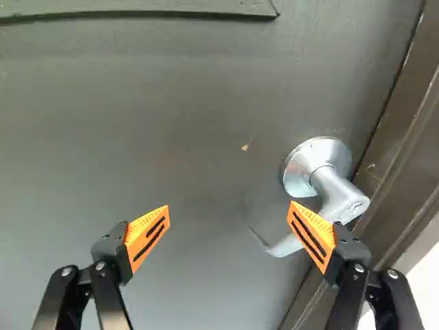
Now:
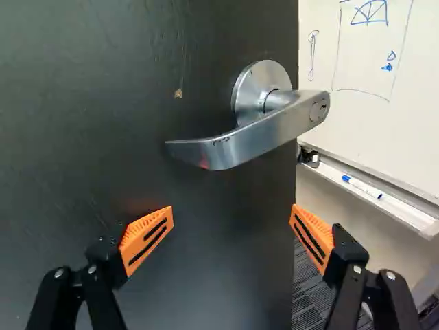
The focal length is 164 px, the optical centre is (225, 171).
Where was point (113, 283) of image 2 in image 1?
on the gripper
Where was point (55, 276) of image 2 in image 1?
on the gripper
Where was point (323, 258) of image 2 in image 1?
on the gripper
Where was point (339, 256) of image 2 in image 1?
on the gripper
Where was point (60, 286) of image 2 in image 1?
on the gripper
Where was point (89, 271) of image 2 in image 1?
on the gripper
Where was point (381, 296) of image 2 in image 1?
on the gripper
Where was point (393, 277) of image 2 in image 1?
on the gripper
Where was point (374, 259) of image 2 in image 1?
hidden
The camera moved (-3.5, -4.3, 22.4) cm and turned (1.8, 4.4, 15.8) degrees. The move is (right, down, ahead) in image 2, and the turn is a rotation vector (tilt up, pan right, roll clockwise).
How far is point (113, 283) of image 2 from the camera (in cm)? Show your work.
In image 1: it moves with the camera, so can't triangulate
Estimated depth ≈ 9.4 cm
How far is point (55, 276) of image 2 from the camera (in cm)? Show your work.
In image 1: it moves with the camera, so can't triangulate
Estimated depth ≈ 9.6 cm
